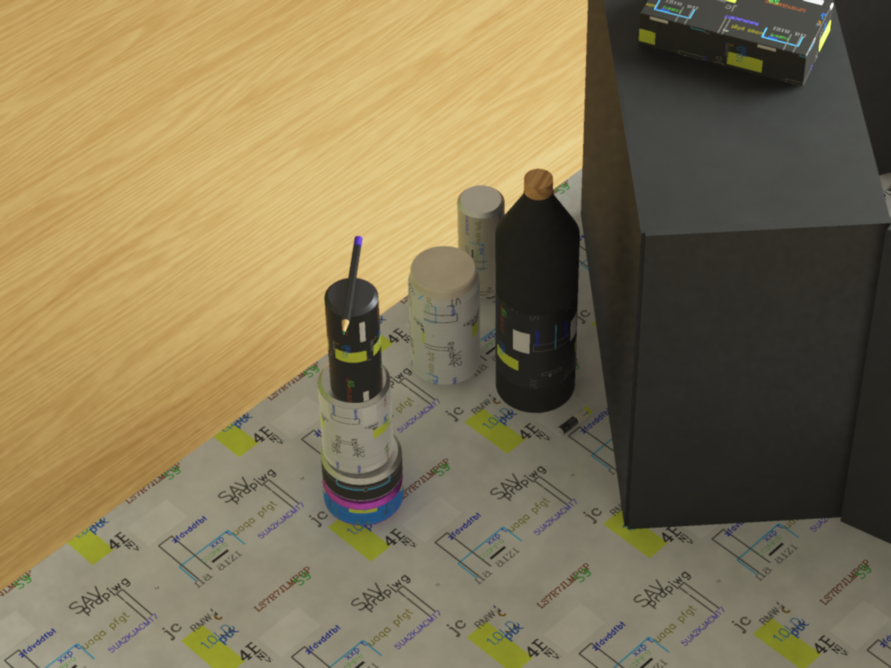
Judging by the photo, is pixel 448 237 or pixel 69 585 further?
pixel 448 237

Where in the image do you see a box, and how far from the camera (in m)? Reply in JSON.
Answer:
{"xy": [742, 33], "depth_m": 2.479}

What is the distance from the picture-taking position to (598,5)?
8.658ft

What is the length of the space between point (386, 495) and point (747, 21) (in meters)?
0.618

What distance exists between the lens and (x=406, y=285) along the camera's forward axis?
409.1cm

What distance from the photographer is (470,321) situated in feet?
8.988

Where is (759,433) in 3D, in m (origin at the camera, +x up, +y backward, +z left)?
(-0.100, -2.559, -0.318)

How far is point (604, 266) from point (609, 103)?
216 millimetres

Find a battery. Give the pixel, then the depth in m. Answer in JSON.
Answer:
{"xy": [574, 420], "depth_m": 2.752}

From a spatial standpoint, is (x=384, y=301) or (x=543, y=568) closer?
(x=543, y=568)

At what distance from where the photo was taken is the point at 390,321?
2872mm

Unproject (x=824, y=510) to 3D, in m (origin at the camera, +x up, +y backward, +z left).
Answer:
(-0.185, -2.657, -0.398)

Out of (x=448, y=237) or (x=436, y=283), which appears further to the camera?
(x=448, y=237)

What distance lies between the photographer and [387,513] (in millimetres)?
2664

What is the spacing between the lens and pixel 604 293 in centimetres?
274.7

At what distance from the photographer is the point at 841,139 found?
243.1 cm

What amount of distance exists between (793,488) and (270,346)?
152.4 cm

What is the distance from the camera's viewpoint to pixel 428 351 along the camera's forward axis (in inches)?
108.76

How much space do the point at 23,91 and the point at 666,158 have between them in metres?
2.240
